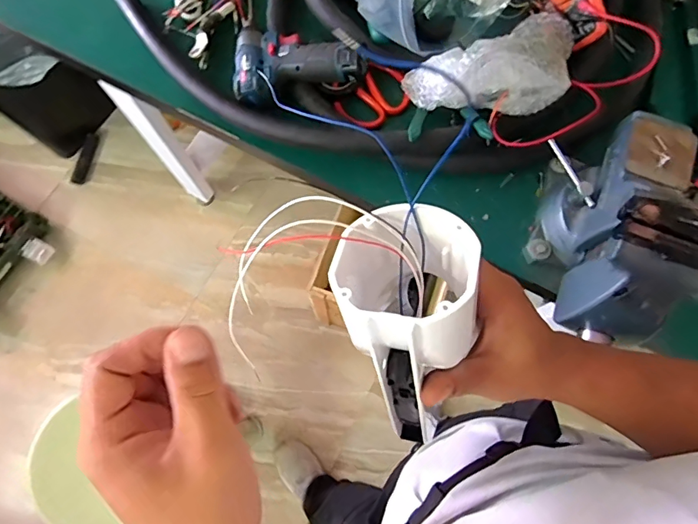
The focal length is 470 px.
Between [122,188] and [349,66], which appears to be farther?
[122,188]

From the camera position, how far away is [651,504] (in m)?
0.248

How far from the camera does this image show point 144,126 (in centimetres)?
111.2

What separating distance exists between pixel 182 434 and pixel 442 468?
0.990 ft

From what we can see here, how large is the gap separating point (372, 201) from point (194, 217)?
99.7cm

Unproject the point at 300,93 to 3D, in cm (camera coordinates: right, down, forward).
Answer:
(-6.9, -24.0, 67.1)

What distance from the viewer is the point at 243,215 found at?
1.521 m

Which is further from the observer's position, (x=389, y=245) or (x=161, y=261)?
(x=161, y=261)

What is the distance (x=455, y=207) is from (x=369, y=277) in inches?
15.70

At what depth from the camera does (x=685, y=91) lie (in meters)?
0.698

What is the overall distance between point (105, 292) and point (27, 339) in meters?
0.245

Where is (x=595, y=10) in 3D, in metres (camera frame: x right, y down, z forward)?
(0.346, -0.353, 0.658)

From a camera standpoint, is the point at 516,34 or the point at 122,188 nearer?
the point at 516,34

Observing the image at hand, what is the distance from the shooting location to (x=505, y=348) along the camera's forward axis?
287mm

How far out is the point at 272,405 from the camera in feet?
4.475

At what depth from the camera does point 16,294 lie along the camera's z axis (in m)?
1.434

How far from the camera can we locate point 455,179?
0.671m

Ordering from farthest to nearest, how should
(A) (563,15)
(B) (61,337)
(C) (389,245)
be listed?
(B) (61,337), (A) (563,15), (C) (389,245)

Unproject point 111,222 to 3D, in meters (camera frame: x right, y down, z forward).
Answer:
(-0.788, -0.132, 1.565)

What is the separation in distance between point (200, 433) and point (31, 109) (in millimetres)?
1581

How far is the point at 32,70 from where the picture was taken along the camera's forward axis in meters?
1.153

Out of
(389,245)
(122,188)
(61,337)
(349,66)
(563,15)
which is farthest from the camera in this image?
(122,188)

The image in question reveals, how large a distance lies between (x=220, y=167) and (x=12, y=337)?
0.794m
